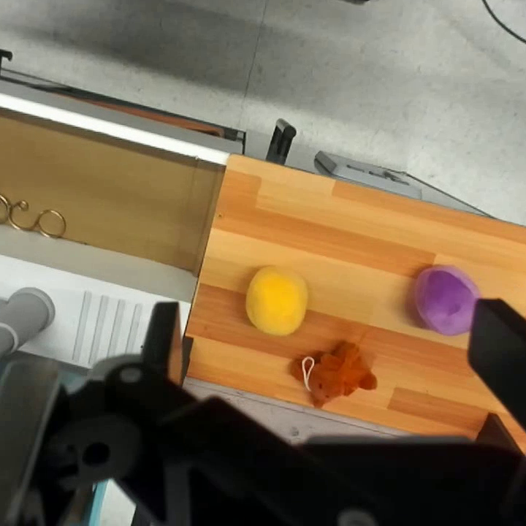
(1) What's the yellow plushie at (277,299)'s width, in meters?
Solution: 0.061 meters
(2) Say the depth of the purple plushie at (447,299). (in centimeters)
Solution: It's roughly 49.0 centimeters from the lens.
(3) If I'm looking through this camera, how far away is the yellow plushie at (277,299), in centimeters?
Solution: Maybe 51.0 centimeters.
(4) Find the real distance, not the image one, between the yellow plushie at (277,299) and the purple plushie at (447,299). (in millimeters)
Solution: It comes to 155 millimeters.
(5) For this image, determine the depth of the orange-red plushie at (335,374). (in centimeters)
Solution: Close to 54.0 centimeters.
